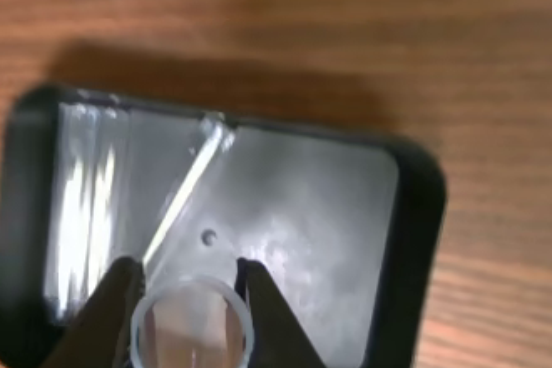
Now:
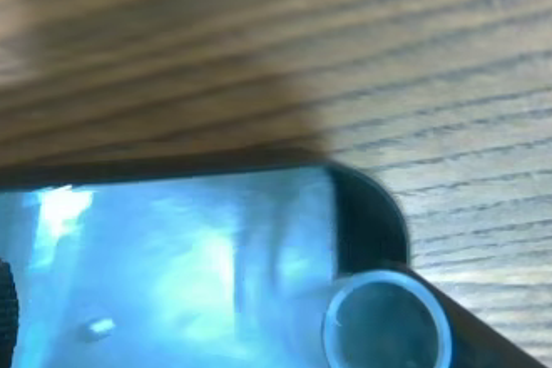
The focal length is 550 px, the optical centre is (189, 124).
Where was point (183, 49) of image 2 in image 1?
[319, 63]
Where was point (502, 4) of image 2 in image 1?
[541, 82]
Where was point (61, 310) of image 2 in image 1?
[189, 218]
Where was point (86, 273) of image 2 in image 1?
[214, 197]
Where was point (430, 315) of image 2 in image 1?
on the gripper
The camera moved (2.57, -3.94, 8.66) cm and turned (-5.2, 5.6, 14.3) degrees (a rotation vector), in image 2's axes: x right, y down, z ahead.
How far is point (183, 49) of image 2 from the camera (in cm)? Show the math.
Same point in image 1: (319, 63)
Lens distortion: small
With the camera's turn undone = (319, 63) rotated by (5.2, -5.6, -14.3) degrees = (240, -10)
Parallax in y = -10 - 49 = -59 px
Pixels from centre = -10 - 124 = -134 px
Depth = (focal length * move down - pixels from centre * move ahead) / parallax = (550 * (-3.94) - (-134) * 8.66) / (-59) = (-2167 - (-1160.44)) / (-59) = -1006.56 / (-59) = 17.1 cm
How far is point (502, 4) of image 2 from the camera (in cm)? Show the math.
Same point in image 1: (541, 82)
Lens distortion: small
With the camera's turn undone = (541, 82) rotated by (5.2, -5.6, -14.3) degrees = (449, -41)
Parallax in x = 449 - 502 = -53 px
Pixels from centre = 449 - 189 = 260 px
Depth = (focal length * move right - pixels from centre * move ahead) / parallax = (550 * 2.57 - 260 * 8.66) / (-53) = (1413.5 - 2251.6) / (-53) = -838.1 / (-53) = 15.8 cm
